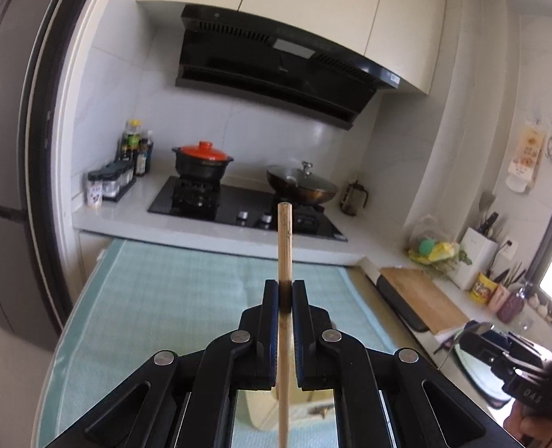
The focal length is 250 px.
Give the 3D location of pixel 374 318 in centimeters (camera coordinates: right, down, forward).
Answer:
(28.6, 27.9, 65.0)

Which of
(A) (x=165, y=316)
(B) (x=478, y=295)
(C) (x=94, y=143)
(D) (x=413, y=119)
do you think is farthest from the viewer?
(D) (x=413, y=119)

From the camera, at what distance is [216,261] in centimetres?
70.6

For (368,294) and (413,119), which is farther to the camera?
(413,119)

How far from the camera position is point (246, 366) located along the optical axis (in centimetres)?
6.6

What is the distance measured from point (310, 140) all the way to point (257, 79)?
0.442m

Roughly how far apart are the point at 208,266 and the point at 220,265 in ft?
0.127

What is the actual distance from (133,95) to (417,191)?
1328 mm

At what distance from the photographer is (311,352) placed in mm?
70

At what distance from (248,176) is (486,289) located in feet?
4.103

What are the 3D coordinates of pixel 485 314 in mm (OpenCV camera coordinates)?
(822, 358, 666)

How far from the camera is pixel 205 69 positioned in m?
0.866

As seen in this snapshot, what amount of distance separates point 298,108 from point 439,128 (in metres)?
0.648

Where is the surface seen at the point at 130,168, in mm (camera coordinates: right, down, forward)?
(-582, -219, 851)

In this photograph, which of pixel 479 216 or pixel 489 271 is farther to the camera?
pixel 479 216

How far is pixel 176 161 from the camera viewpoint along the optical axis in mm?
870

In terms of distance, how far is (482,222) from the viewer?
83.5 centimetres

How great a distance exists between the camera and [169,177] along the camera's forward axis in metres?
1.069

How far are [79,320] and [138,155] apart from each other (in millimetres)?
813

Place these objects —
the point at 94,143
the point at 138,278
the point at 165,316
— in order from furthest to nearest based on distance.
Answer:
1. the point at 94,143
2. the point at 138,278
3. the point at 165,316

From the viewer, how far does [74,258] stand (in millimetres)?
613

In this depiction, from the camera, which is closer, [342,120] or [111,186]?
[111,186]

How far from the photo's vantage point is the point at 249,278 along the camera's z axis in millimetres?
682
